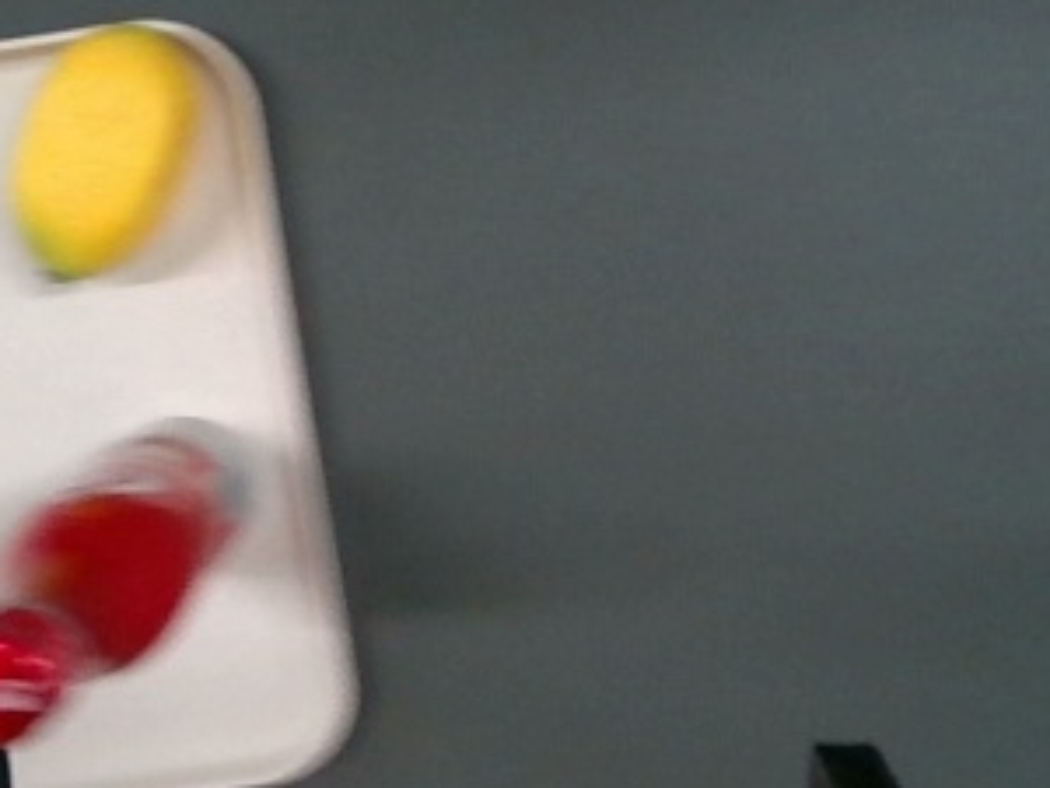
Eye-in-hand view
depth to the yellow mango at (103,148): 413 millimetres.
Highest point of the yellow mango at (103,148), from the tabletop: 42 millimetres.
